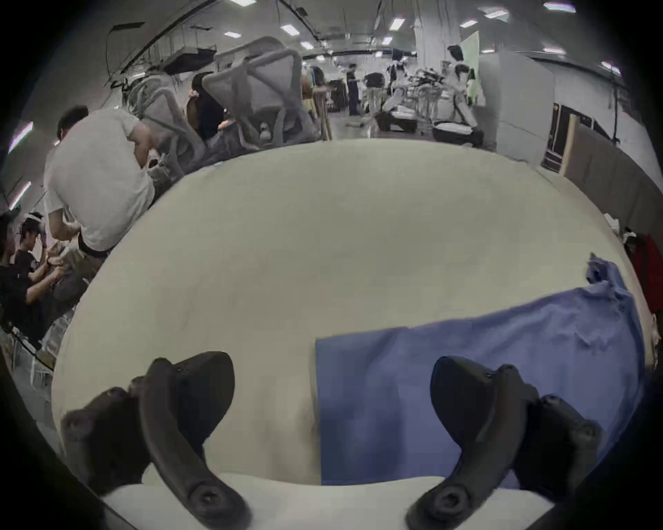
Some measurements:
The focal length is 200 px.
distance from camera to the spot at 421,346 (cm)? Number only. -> 14.0
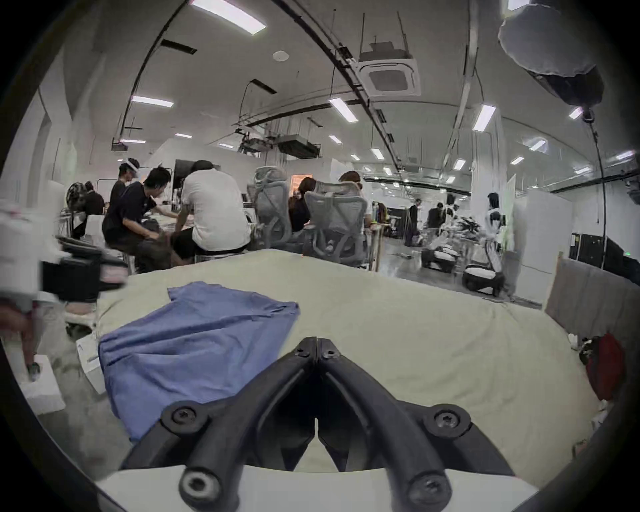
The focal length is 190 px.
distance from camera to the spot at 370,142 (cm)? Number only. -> 661.3
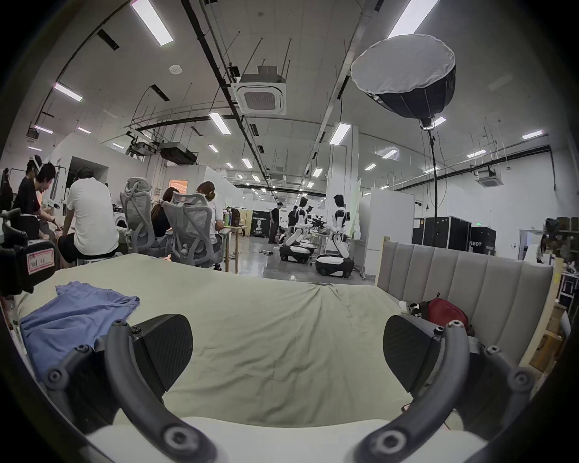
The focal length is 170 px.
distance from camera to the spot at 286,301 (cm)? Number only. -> 79.8
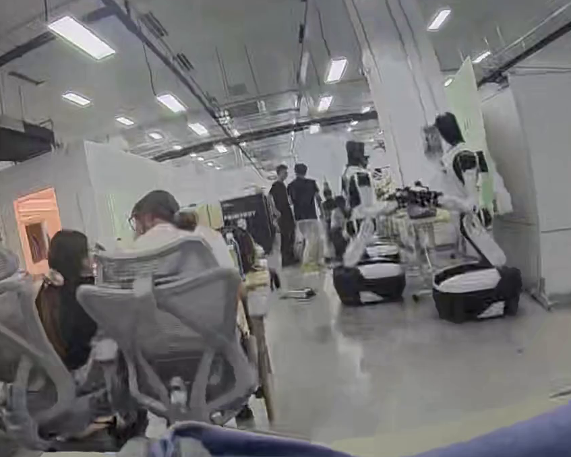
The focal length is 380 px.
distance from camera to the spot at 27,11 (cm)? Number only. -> 441.0
